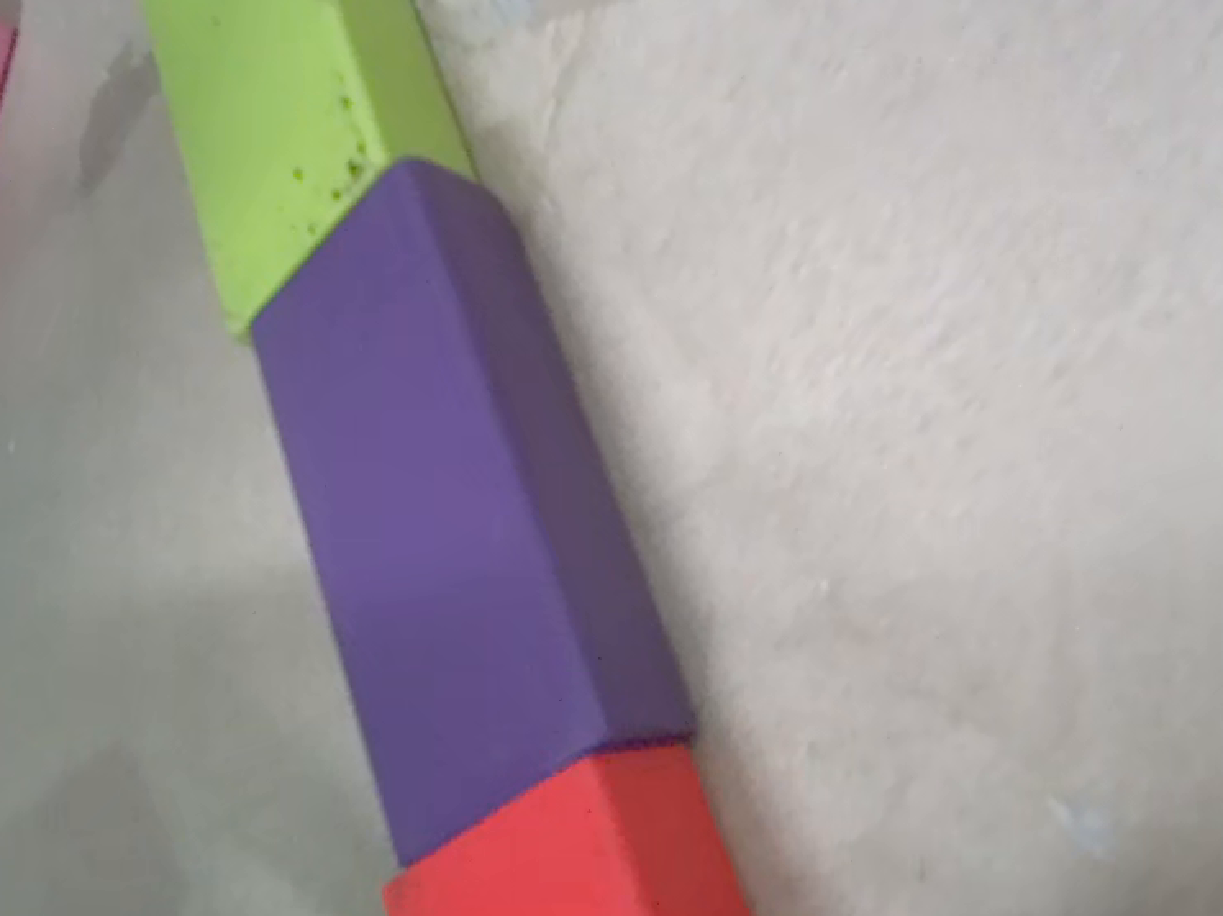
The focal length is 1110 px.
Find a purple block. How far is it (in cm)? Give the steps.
Position in the image: (492, 610)
Edge pixels: (339, 223), (544, 777)
Span in the image = sqrt((544 - 339)^2 + (777 - 223)^2) = 591 px
Physical span ≈ 5.9 cm
Distance from the camera = focal length * physical span / span in the image = 1110 * 5.9 / 591 = 11.1 cm
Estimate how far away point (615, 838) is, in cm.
9.2
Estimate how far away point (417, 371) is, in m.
0.11
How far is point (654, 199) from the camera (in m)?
0.11
